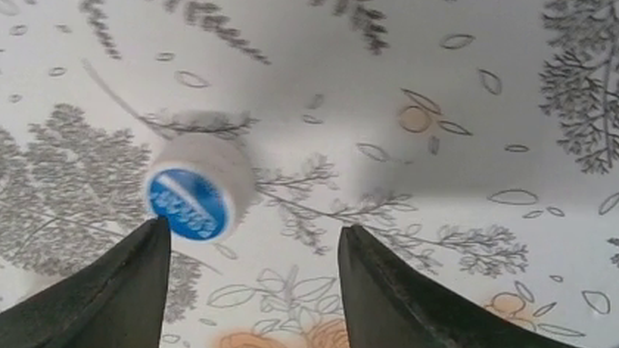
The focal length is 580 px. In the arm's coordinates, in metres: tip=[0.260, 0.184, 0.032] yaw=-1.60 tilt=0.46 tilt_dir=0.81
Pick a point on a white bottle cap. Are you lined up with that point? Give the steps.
White bottle cap: pixel (199, 183)
Going straight down, the gripper lands at: (278, 189)
Gap right in the picture ≈ -0.017 m
Gap up in the picture ≈ 0.008 m
Picture right, in the arm's axes = (cos(yaw), sin(yaw)) = (cos(-1.60), sin(-1.60)) = (-0.029, -1.000)
Picture up, in the arm's axes = (-sin(yaw), cos(yaw)) = (1.000, -0.029)
Move = gap right × picture right + gap up × picture up = -0.017 × (-0.029, -1.000) + 0.008 × (1.000, -0.029) = (0.008, 0.017) m
Target = tip + move = (0.260, 0.184) + (0.008, 0.017) = (0.268, 0.201) m
Length of the move = √(0.008² + 0.017²) = 0.019 m
Lined up (within 0.02 m)? 0.019 < 0.02, so yes
